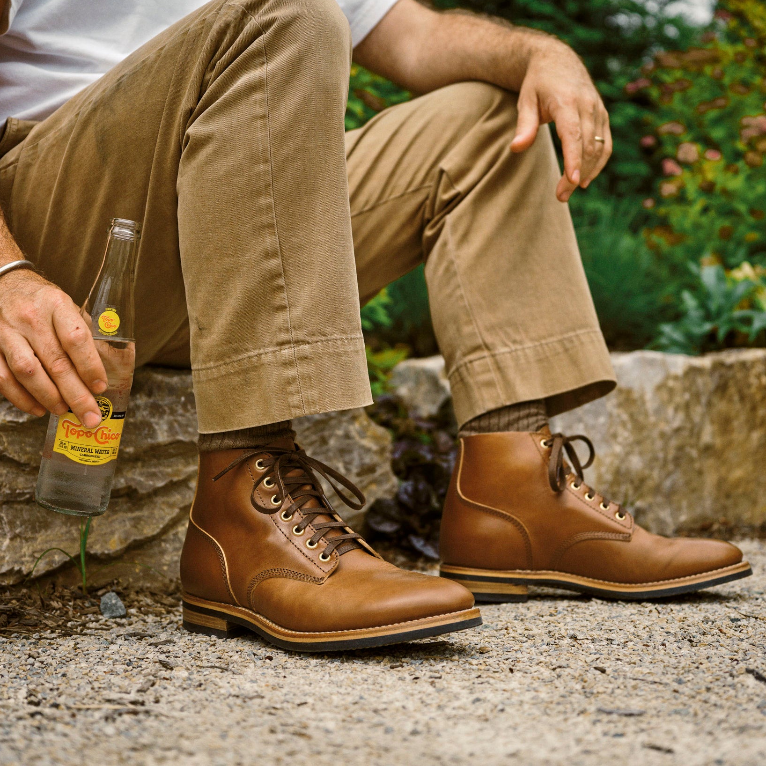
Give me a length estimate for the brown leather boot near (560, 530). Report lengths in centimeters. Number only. 27
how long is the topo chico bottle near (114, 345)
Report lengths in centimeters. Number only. 24
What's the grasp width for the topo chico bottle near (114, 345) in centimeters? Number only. 6
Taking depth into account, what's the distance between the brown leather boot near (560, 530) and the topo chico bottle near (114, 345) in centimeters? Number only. 42
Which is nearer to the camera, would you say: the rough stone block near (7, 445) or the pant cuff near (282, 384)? pant cuff
